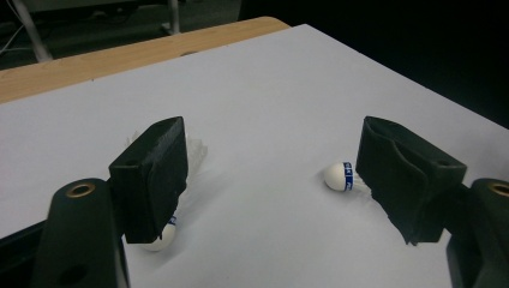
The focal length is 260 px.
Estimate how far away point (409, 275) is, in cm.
20.2
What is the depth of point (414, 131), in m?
0.34
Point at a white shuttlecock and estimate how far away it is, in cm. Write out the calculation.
Pixel: (343, 180)
Endpoints: (347, 162), (347, 190)
Apparent span = 190 - 162 = 28 px
True span ≈ 2.5 cm
Distance from the camera = focal length * true span / apparent span = 260 * 2.5 / 28 = 23.2 cm
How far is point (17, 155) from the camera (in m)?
0.22
